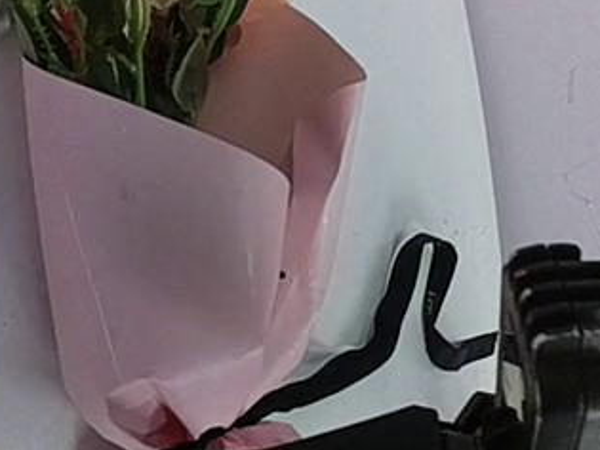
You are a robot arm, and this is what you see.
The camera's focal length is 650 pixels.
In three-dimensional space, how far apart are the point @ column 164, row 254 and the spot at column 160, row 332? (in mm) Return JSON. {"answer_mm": 29}
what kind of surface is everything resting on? It's a plain, smooth, pale surface that looks white or light grey.
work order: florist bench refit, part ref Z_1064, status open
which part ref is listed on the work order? The part ref listed is Z_1064.
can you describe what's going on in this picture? A bouquet in pink wrapping lies on a pale surface, with green stems and leaves showing at the top. A black ribbon trails from the gathered part of the wrap, and part of a black gripper shows at the lower right.
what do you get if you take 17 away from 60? 43
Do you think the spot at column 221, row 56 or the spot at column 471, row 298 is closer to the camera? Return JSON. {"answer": "spot at column 221, row 56"}
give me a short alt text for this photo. A pink-wrapped bouquet with a trailing black ribbon on a pale surface, beside a black robotic gripper.
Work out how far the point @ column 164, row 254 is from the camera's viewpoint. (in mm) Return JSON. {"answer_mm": 228}
